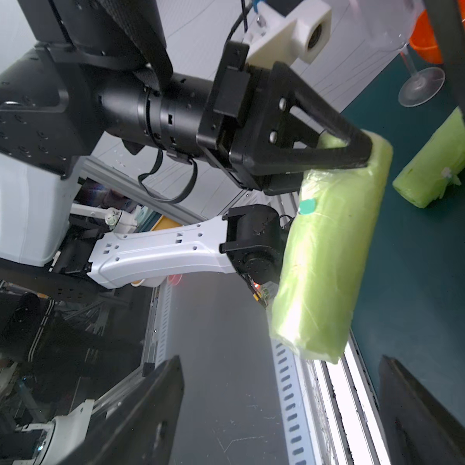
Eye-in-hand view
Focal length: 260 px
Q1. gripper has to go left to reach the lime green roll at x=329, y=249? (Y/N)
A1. N

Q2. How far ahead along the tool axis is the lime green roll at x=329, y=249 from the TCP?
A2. 72 mm

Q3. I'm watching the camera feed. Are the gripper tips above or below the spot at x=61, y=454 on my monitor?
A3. above

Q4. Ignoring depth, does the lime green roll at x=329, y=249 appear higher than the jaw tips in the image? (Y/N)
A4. Y

